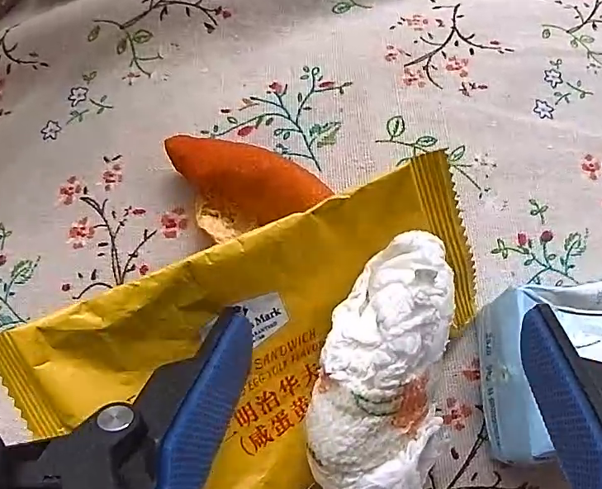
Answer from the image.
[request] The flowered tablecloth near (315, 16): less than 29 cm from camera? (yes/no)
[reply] Yes.
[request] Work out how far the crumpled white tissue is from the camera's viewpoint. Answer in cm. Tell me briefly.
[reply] Looks like 10.9 cm.
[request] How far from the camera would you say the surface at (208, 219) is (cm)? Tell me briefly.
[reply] Estimated at 16.3 cm.
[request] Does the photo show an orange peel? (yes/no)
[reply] Yes.
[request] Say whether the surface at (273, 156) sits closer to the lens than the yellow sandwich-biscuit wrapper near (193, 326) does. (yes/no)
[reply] No.
